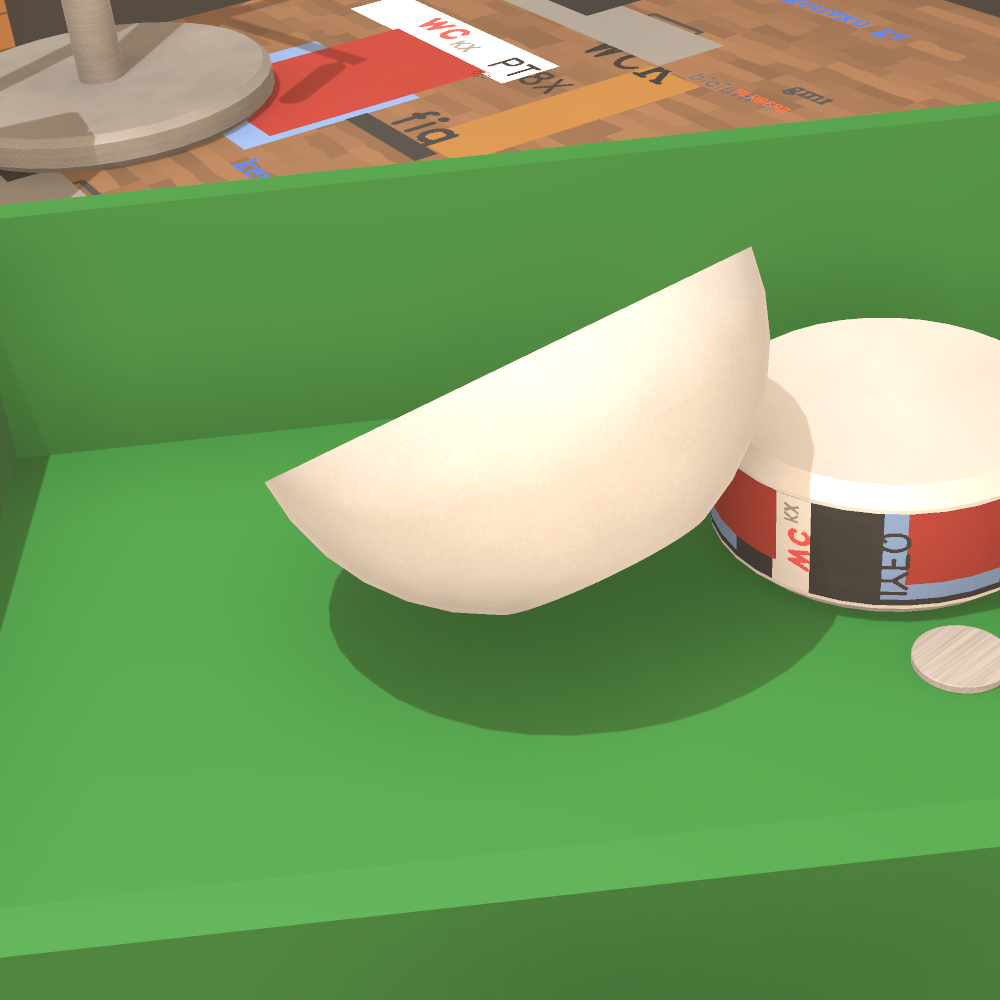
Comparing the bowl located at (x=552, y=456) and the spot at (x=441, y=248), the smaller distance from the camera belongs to the bowl located at (x=552, y=456).
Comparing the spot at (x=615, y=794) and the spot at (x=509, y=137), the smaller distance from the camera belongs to the spot at (x=615, y=794).
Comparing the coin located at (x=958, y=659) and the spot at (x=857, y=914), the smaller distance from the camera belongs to the spot at (x=857, y=914).
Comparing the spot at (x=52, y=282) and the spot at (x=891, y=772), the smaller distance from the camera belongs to the spot at (x=891, y=772).
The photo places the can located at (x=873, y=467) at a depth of 374 millimeters.
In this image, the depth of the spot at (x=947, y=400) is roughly 394 millimeters.
